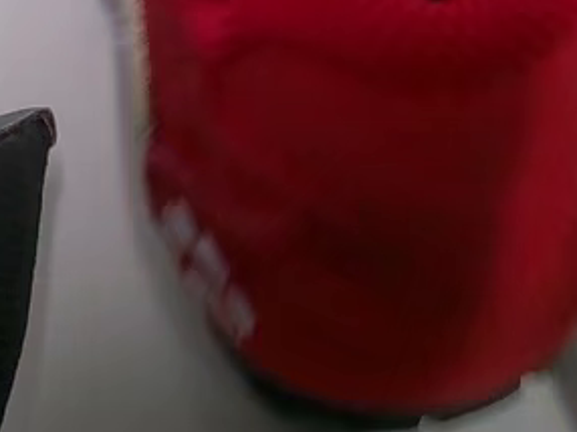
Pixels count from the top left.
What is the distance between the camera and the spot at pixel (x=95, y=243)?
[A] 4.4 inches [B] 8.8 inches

[A]

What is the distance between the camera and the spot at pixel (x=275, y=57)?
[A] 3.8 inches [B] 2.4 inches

[B]

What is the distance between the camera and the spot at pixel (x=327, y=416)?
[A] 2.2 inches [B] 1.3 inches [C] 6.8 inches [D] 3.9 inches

[D]

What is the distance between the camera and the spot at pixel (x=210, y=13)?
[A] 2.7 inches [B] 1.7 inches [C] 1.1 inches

[A]

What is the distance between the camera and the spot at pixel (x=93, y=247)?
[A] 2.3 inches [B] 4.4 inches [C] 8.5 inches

[B]

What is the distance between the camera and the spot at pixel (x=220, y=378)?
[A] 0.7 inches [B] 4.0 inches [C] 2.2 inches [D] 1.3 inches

[B]

